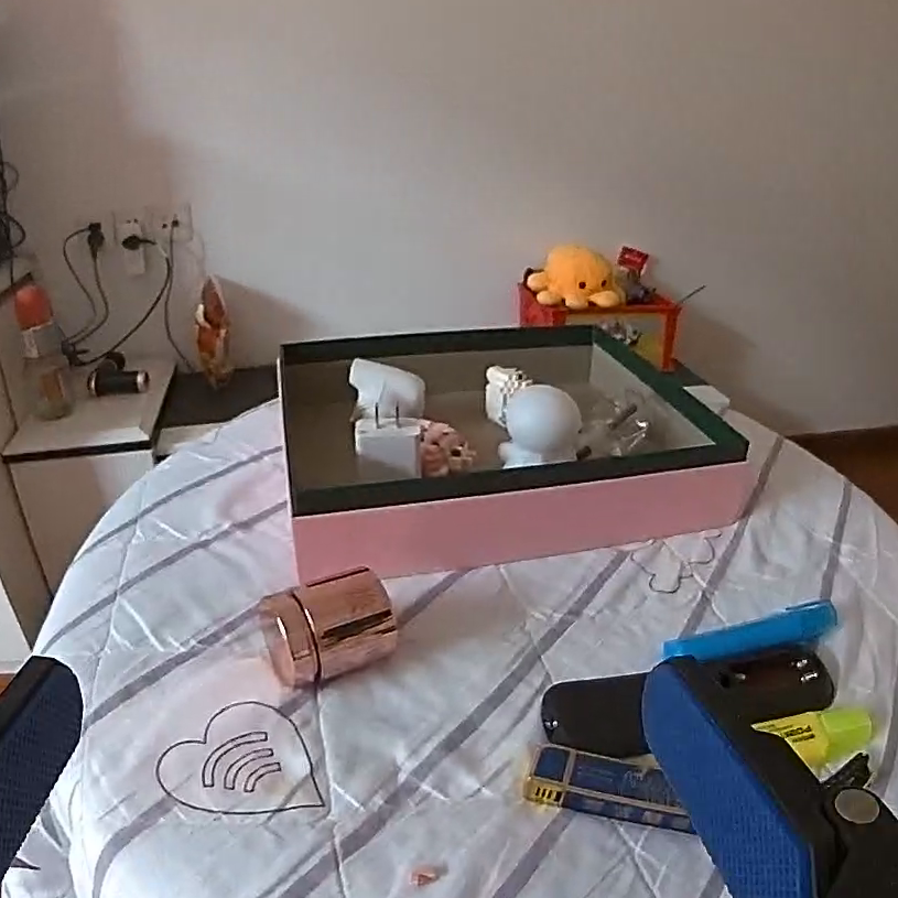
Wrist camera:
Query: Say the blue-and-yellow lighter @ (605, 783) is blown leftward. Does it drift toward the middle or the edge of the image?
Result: the middle
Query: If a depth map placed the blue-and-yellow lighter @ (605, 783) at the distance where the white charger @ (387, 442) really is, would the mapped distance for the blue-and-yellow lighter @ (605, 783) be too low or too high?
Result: too high
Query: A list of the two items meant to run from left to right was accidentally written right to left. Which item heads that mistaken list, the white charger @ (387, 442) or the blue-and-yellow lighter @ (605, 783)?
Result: the blue-and-yellow lighter
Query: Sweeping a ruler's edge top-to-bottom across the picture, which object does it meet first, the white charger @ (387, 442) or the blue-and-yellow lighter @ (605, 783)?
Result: the white charger
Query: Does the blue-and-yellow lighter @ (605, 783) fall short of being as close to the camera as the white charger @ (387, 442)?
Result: no
